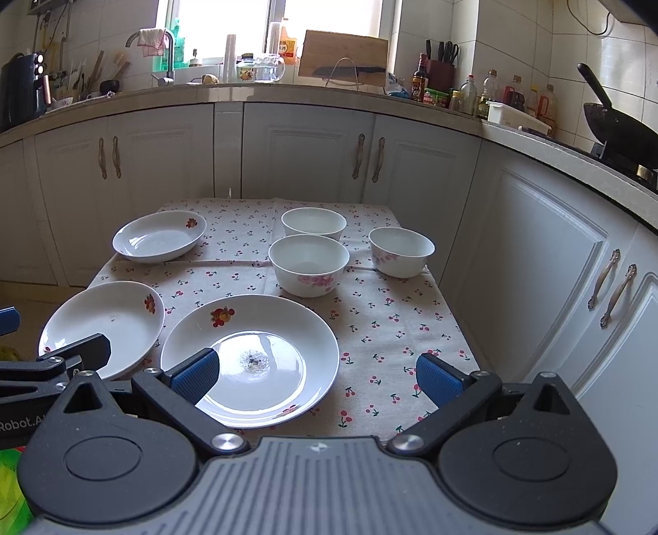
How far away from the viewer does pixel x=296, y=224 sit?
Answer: 0.55 meters
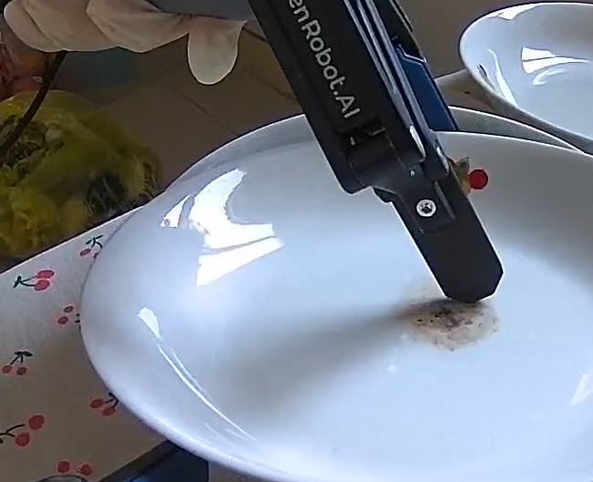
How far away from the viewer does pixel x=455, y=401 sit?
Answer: 0.14 meters
